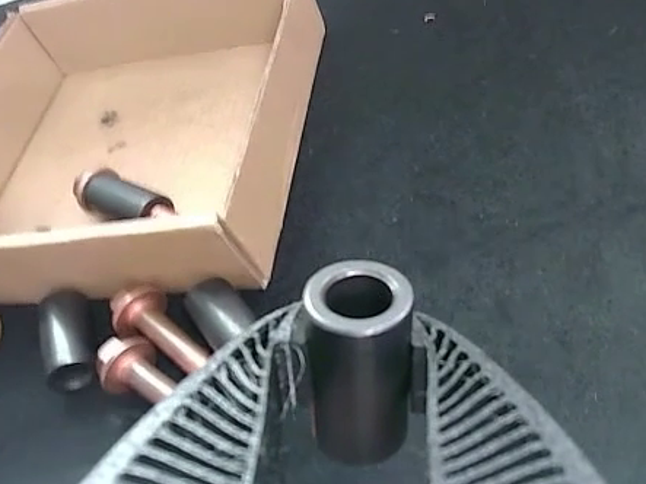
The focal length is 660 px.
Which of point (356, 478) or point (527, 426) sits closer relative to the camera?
point (527, 426)

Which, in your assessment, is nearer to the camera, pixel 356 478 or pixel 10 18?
pixel 356 478

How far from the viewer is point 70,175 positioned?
0.314 meters

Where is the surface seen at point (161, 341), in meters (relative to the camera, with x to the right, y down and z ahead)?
(-0.055, 0.034, 0.231)

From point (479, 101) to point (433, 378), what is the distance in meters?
0.183

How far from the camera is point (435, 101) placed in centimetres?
27.5

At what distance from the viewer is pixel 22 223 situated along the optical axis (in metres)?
0.304

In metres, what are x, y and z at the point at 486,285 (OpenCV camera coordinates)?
(0.054, 0.014, 0.217)

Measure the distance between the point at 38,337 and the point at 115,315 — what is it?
53mm

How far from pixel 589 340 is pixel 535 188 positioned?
6.1 cm

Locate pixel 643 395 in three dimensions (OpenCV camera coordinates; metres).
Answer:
(0.089, 0.043, 0.181)

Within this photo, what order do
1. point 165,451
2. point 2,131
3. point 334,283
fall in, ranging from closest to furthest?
point 165,451 < point 334,283 < point 2,131

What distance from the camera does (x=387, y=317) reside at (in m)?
0.112

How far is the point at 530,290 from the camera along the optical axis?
210 millimetres

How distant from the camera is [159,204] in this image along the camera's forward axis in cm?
25.8

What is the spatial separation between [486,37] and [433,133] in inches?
2.34

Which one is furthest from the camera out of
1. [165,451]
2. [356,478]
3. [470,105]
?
[470,105]

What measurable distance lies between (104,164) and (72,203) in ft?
0.078

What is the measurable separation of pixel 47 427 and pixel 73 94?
7.20 inches

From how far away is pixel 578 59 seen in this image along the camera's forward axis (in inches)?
10.29

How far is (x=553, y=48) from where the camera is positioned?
0.270m

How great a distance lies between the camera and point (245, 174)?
232mm

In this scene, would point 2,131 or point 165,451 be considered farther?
point 2,131
